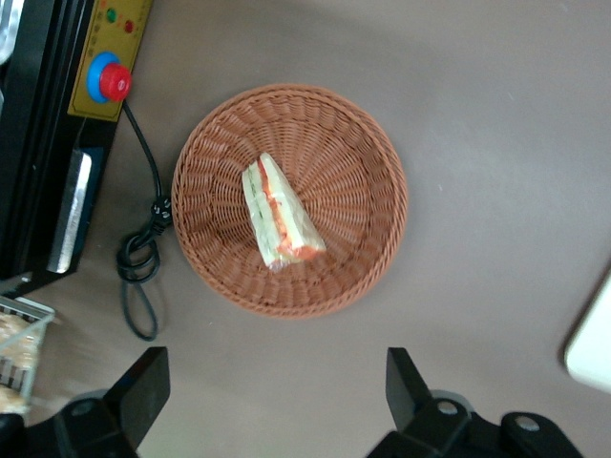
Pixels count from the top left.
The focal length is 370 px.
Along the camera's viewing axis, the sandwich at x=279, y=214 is 0.414 m out.
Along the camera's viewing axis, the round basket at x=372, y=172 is 0.475 m out.
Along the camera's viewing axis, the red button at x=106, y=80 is 0.417 m out.
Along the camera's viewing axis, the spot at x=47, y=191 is 0.406 m out.
